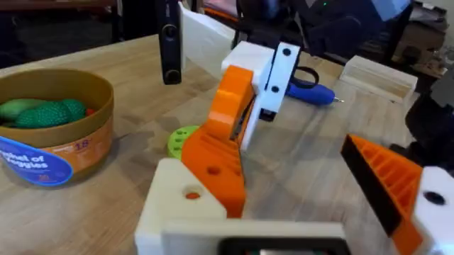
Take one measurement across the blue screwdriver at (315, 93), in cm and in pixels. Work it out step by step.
True size ≈ 4.5 cm
Edge pixels: (312, 103), (319, 84)
Size in the image = √((319 − 312)² + (103 − 84)²) = 20 px
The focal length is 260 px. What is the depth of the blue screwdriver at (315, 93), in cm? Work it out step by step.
Distance = focal length × true size / size in the image = 260 × 4.5 / 20 = 58.5 cm
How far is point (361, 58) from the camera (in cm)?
79.8
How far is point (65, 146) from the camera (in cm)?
28.1
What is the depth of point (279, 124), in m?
0.527
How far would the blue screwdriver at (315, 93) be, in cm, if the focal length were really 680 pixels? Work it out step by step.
Distance = focal length × true size / size in the image = 680 × 4.5 / 20 = 153.0 cm
